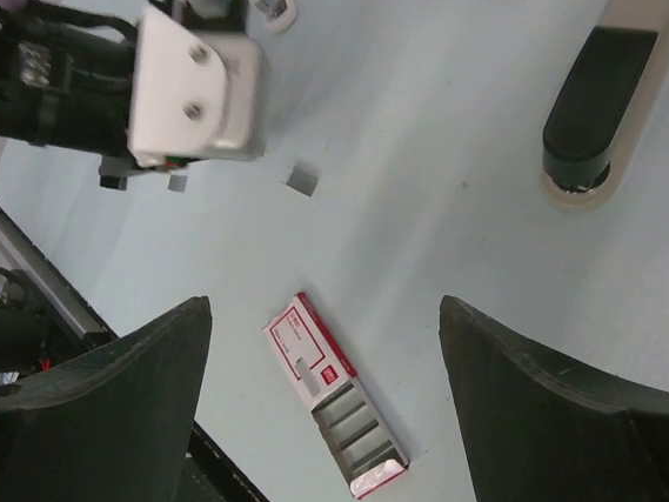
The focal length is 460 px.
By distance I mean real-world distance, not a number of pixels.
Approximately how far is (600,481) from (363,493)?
23.2 cm

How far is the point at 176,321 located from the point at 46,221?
497 mm

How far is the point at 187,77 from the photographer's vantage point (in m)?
0.160

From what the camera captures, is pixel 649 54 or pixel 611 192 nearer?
pixel 649 54

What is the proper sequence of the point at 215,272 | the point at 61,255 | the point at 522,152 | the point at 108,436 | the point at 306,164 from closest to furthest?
1. the point at 108,436
2. the point at 522,152
3. the point at 306,164
4. the point at 215,272
5. the point at 61,255

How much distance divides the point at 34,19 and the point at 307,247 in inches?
7.72

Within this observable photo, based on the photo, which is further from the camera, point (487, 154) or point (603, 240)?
point (487, 154)

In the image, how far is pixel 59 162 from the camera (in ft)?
1.712

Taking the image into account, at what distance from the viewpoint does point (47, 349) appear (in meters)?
0.447

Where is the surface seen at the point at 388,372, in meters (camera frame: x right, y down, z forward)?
(0.033, 0.073, 0.279)

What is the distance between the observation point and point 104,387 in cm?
8.0

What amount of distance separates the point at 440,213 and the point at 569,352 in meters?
0.103

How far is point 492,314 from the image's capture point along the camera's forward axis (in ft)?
0.831

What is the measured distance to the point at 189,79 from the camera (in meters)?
0.160

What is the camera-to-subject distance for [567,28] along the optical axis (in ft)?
0.836

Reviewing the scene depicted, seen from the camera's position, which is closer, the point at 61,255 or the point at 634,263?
the point at 634,263

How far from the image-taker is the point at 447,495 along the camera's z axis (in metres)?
0.251

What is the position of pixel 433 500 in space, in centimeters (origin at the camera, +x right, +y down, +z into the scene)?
(5.5, 13.9, 25.4)

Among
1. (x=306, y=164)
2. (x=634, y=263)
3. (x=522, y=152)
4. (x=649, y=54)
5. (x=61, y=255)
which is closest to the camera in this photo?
(x=649, y=54)

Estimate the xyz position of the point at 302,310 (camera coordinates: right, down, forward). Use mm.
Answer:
(-21, 40, 309)

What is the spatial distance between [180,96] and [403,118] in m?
0.173

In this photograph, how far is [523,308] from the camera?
9.64 inches

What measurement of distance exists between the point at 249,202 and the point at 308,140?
0.221 feet
